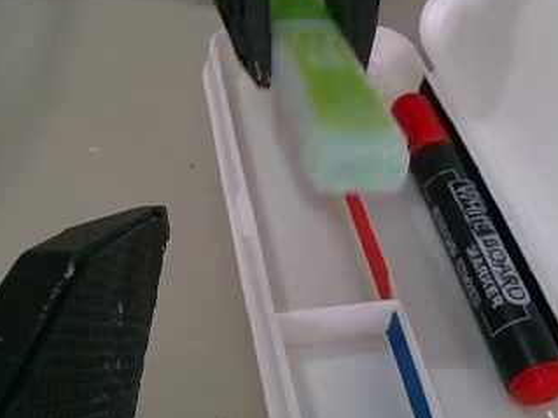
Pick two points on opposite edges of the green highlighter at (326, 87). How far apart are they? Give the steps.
Actual size ~ 2.6 cm
Edges: (280, 106), (364, 72)
Apparent size = sqrt((364 - 280)**2 + (106 - 72)**2) = 91 px
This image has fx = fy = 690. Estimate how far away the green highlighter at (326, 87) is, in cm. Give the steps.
Distance = focal length * actual size / apparent size = 690 * 2.6 / 91 = 19.7 cm
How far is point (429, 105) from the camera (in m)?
0.27
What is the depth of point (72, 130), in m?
0.25
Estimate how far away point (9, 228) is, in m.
0.21
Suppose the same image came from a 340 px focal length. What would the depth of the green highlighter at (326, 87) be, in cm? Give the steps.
Distance = focal length * actual size / apparent size = 340 * 2.6 / 91 = 9.7 cm
